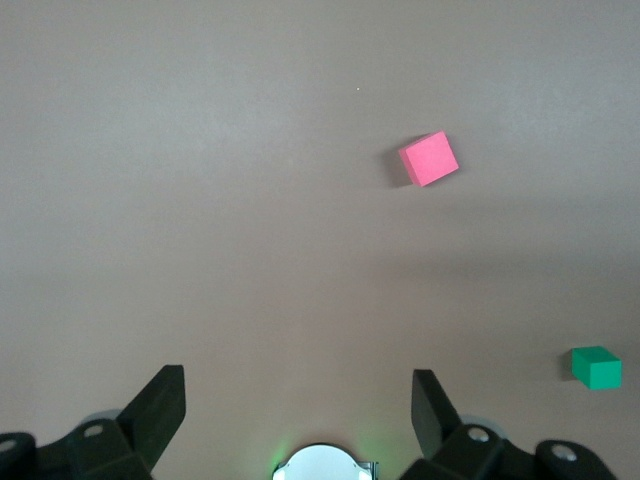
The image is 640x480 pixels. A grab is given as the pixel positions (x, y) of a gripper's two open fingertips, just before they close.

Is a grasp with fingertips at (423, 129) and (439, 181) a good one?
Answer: Yes

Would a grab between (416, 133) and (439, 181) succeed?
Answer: Yes

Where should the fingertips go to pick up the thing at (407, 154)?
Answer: [[401, 171], [451, 145]]

